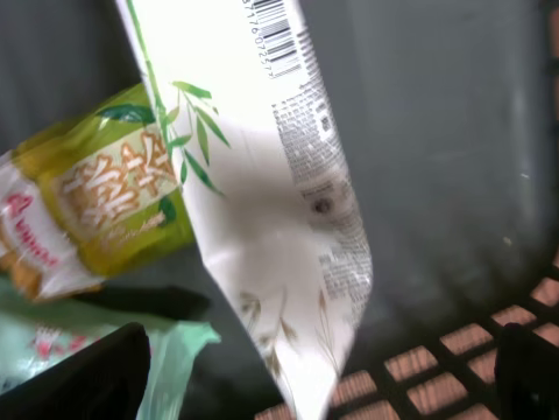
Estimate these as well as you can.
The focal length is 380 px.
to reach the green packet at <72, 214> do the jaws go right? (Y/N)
N
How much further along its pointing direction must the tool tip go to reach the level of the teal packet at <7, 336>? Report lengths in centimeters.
3.7 centimeters
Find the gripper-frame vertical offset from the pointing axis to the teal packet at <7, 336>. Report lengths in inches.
1.3 inches down
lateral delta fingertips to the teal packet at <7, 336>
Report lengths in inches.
4.6 inches to the left
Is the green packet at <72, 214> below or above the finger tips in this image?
above
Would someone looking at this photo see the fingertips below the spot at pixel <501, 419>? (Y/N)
N
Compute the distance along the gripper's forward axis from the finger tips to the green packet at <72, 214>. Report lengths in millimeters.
51 millimeters
